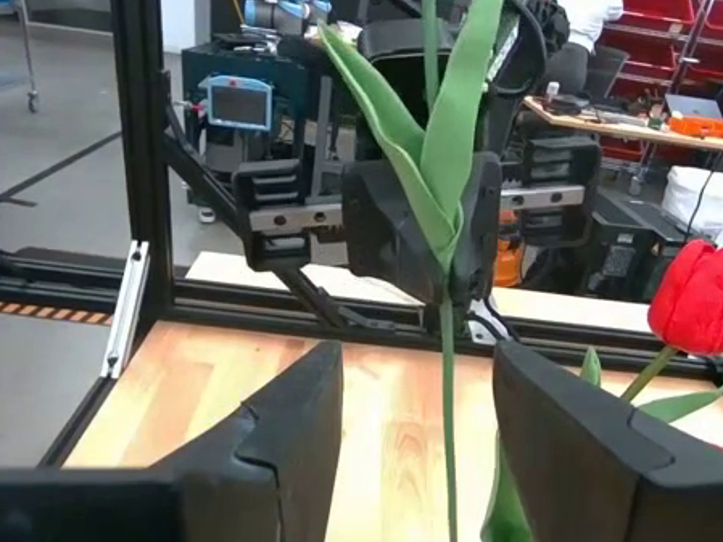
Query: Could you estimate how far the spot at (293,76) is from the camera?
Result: around 2393 mm
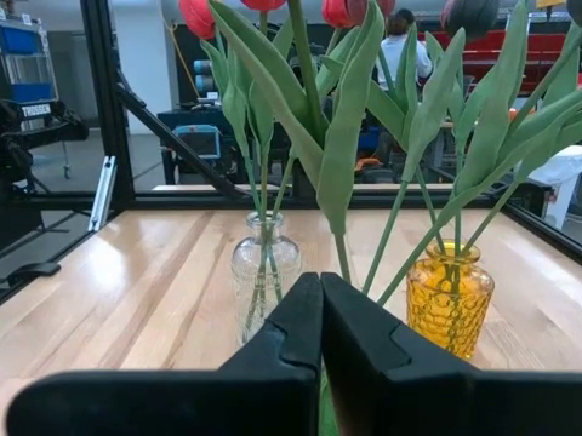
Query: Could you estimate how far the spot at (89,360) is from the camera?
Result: around 346 mm
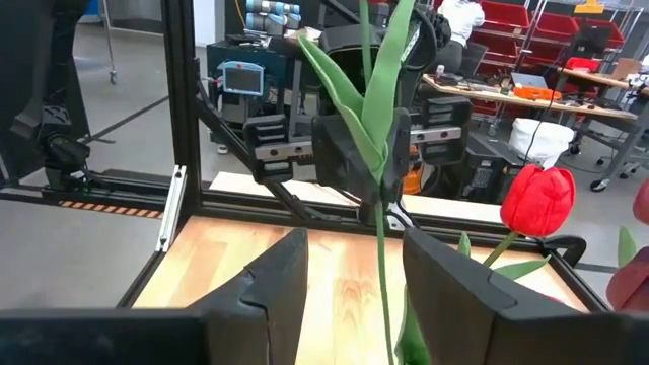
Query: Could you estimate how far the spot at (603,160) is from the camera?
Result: around 3569 mm
